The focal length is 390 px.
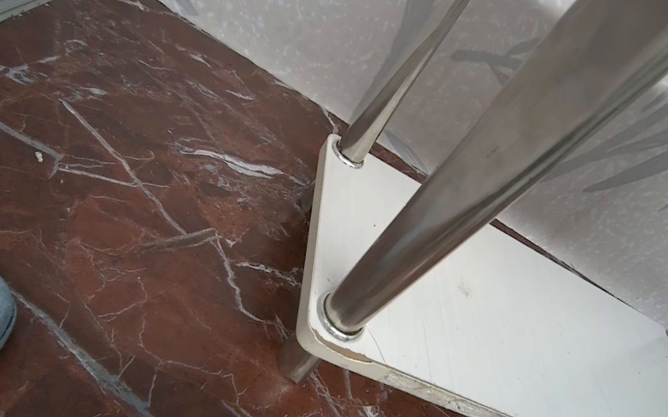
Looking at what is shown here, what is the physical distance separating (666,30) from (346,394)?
0.239 m

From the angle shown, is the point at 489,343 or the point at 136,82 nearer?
the point at 489,343

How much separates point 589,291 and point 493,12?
0.317 meters

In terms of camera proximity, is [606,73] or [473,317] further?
[473,317]

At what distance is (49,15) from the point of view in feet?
1.178

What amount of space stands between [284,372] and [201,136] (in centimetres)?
22.0

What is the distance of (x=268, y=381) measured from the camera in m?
0.240

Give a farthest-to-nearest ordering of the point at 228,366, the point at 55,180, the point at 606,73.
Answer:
the point at 55,180, the point at 228,366, the point at 606,73

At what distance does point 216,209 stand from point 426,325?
7.14 inches

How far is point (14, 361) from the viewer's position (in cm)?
17.6

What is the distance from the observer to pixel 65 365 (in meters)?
0.187

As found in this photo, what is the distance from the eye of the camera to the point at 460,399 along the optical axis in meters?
0.233

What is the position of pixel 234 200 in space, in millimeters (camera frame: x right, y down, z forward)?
(-86, -5, 332)

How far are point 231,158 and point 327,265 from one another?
0.564ft

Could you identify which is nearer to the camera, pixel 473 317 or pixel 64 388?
pixel 64 388

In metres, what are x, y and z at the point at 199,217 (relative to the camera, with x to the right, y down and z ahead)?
(-0.106, 0.008, 0.300)

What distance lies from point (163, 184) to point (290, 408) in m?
0.184

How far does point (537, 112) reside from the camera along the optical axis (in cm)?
13.8

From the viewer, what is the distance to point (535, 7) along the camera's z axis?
492 millimetres

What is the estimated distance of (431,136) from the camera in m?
0.584

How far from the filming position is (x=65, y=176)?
259mm

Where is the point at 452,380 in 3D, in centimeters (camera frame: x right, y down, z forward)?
(7.2, 10.0, 23.6)

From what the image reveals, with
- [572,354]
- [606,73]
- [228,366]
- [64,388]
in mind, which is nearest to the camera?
[606,73]
